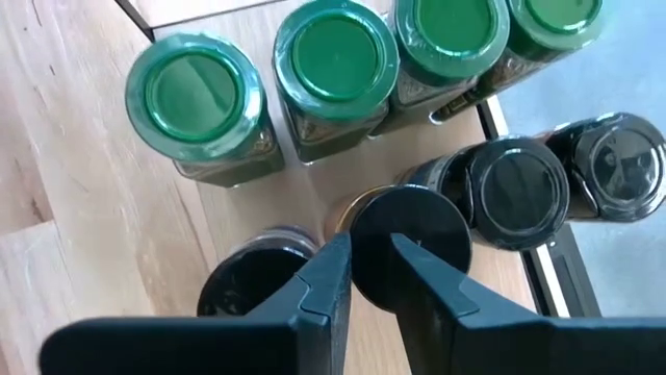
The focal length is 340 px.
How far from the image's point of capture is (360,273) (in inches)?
4.35

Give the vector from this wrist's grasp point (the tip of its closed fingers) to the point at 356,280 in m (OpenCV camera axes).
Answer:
(-0.005, 0.011, 0.001)

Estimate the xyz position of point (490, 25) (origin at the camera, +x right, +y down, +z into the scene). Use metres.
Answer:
(0.056, -0.061, 0.124)

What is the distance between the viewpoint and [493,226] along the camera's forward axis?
0.12 m

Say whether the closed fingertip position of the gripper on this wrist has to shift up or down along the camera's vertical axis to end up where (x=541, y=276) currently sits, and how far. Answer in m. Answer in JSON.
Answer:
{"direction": "down", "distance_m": 0.049}

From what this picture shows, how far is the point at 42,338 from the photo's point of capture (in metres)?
0.24

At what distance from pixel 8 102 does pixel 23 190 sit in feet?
0.21

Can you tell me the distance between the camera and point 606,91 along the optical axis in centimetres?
122.4

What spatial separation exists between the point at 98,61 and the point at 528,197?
29.8cm

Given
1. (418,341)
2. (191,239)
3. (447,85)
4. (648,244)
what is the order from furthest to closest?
1. (648,244)
2. (191,239)
3. (447,85)
4. (418,341)

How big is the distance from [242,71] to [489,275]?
20.7 cm

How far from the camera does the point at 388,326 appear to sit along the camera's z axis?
223mm

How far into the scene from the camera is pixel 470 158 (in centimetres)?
12.6

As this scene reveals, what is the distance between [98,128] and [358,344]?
0.24 metres

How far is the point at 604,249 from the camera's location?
1.13 meters

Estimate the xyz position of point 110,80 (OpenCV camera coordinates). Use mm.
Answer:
(-172, -82, 252)

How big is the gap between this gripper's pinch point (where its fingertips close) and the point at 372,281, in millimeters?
12

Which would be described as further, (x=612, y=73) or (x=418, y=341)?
(x=612, y=73)

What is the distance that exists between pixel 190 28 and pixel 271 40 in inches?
2.00

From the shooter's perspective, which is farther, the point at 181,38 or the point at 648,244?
the point at 648,244

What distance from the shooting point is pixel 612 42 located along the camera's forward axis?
124.6cm

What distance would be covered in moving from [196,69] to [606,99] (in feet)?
5.04

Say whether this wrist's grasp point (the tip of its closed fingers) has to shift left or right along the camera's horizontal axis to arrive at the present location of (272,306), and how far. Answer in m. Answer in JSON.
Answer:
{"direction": "left", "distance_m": 0.023}

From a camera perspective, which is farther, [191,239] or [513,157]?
[191,239]

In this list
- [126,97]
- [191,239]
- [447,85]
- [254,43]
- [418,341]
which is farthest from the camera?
[191,239]

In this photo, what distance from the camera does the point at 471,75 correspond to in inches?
4.85

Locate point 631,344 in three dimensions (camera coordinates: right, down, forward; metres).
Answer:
(0.031, 0.016, 0.035)
